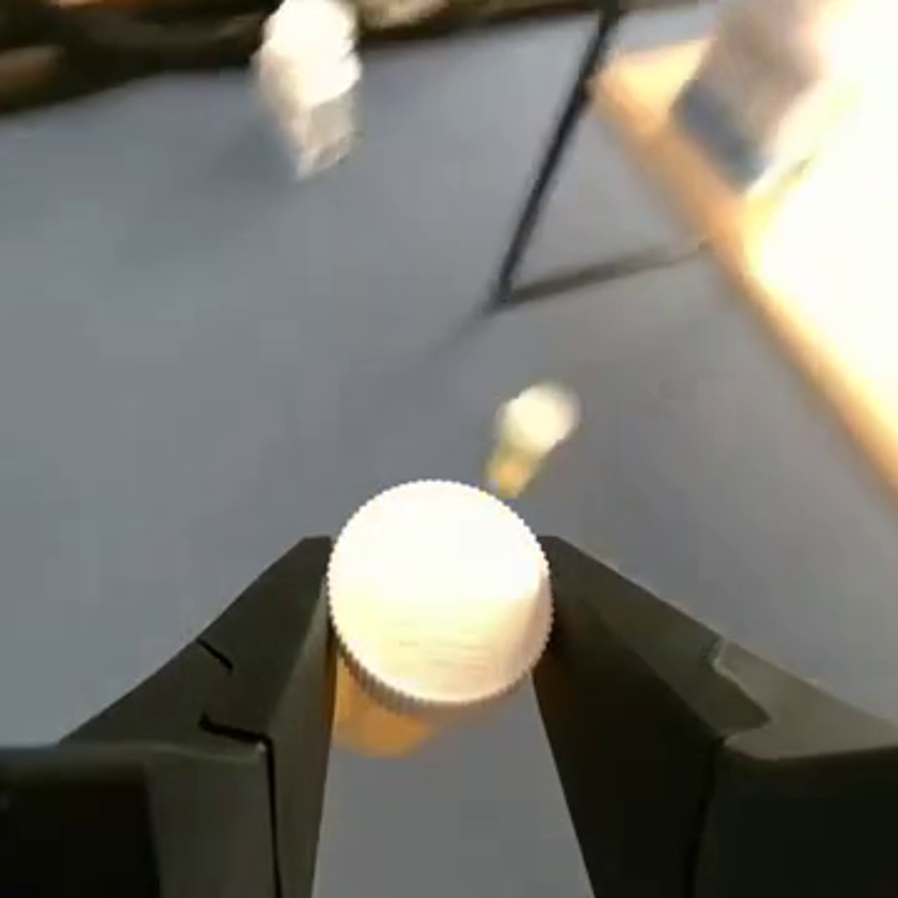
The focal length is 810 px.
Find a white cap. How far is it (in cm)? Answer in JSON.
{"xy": [430, 654], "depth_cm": 8.6}
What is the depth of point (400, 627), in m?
0.087
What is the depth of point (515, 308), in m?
0.439
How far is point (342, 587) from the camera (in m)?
0.089
